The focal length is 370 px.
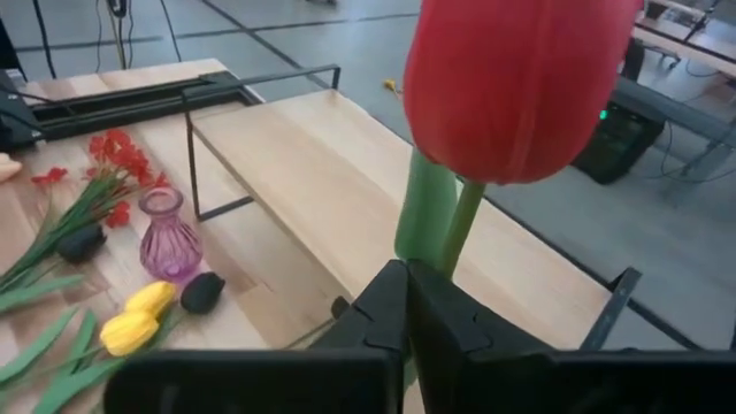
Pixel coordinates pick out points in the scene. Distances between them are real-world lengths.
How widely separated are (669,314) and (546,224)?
2.117 feet

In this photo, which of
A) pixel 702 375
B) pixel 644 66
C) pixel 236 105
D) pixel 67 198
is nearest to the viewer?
pixel 702 375

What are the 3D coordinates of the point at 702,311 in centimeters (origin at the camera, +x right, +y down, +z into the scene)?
(154.9, 47.5, 172.3)

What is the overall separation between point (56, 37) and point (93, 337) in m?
2.930

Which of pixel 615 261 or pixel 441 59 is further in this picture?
pixel 615 261

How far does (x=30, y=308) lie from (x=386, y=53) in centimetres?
327.5

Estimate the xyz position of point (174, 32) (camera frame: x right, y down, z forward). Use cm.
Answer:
(-145.5, -131.4, 276.2)

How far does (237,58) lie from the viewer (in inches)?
105.75

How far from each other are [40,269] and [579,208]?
2327 mm

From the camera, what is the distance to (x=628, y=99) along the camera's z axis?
226.4 cm

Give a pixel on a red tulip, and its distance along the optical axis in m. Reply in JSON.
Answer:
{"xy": [518, 79], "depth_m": 0.089}

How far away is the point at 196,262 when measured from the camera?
1.330 ft

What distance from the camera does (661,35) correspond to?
220.3 centimetres

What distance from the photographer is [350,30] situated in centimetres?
347.4

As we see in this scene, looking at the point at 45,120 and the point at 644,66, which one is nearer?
the point at 45,120

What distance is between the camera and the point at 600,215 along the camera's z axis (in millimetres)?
2114

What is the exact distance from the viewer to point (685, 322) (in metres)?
1.650

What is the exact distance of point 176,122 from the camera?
0.622 meters
